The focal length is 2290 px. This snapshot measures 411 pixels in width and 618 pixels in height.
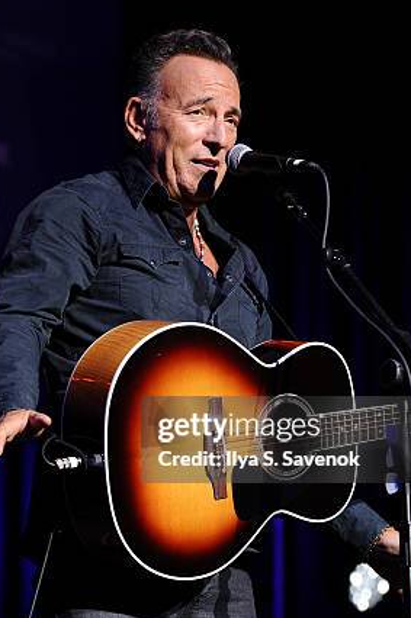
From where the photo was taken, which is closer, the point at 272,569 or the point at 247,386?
the point at 247,386

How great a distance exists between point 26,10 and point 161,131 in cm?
454

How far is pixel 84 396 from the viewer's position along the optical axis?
4463 millimetres

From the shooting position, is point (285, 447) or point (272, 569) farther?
point (272, 569)

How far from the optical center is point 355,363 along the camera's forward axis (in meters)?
12.4

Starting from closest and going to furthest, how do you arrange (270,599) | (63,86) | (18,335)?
(18,335) < (63,86) < (270,599)

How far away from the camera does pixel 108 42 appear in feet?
35.0

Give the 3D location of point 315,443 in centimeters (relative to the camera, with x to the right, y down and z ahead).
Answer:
(25, 31, 522)

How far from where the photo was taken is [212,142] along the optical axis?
557 cm

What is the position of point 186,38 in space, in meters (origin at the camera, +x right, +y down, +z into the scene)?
(-0.05, -0.68, 5.78)

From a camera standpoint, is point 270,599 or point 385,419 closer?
point 385,419

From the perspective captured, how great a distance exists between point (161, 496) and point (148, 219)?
3.04ft

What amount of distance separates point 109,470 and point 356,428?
1.02 metres

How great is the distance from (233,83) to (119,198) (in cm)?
63

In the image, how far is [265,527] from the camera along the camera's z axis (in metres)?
5.04

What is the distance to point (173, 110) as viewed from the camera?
18.4 ft

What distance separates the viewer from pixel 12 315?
4.56 m

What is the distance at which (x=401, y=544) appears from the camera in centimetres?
450

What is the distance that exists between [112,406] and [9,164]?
5.42 meters

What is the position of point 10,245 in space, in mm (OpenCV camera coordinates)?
(-417, -135, 4914)

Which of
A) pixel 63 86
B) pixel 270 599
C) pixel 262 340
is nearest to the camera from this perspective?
pixel 262 340

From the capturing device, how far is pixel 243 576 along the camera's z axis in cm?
507

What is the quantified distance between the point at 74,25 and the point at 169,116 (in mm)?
4887
